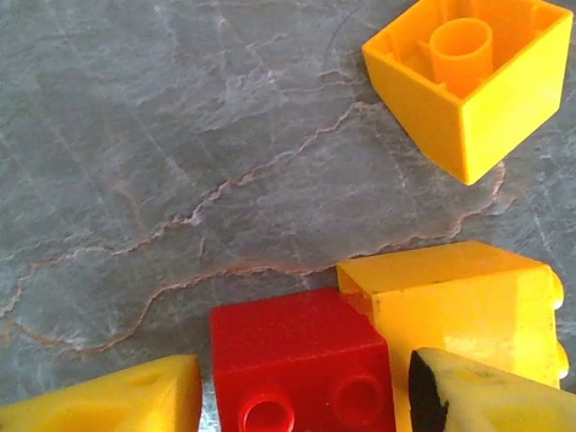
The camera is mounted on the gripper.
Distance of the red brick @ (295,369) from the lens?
About 8.3 centimeters.
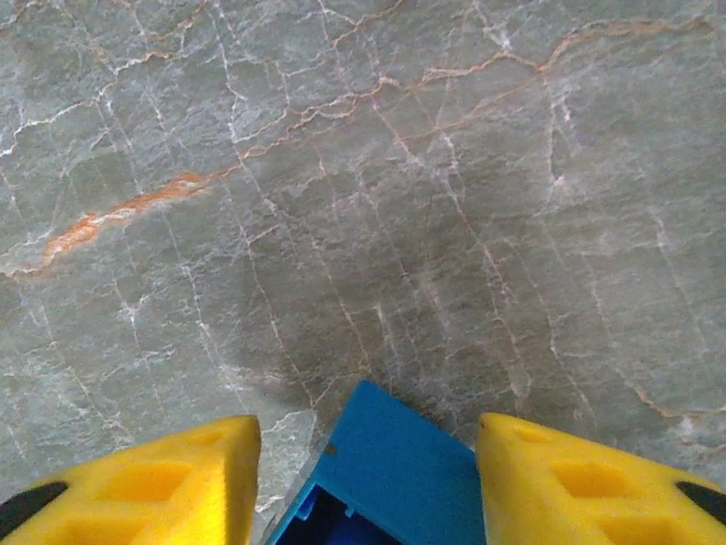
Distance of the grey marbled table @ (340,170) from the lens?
About 10.1 centimeters.
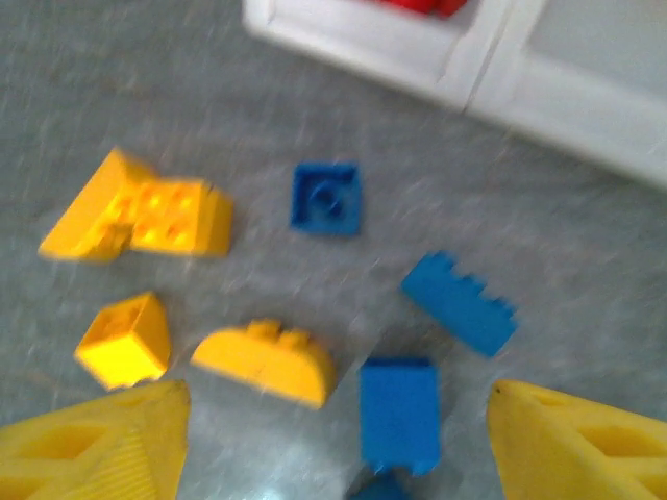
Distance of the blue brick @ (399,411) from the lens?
About 16.8 centimeters.
